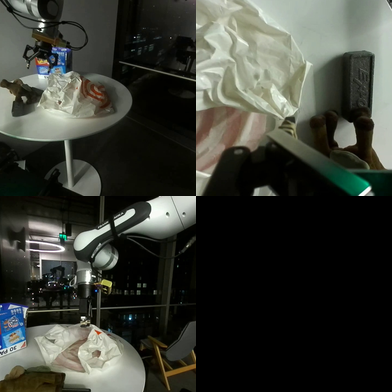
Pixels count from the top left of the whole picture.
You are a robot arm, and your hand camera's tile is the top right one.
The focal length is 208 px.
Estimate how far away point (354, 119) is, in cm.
37.9
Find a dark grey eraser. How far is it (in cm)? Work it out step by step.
Location: (360, 80)
Endpoints: (342, 85), (372, 86)
Size in pixels = sqrt((372 - 342)^2 + (86 - 85)^2) = 30 px
Real size ≈ 5.5 cm
Depth = focal length * real size / size in pixels = 208 * 5.5 / 30 = 38.1 cm
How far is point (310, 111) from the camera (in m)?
0.384
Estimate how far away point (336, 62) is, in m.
0.375
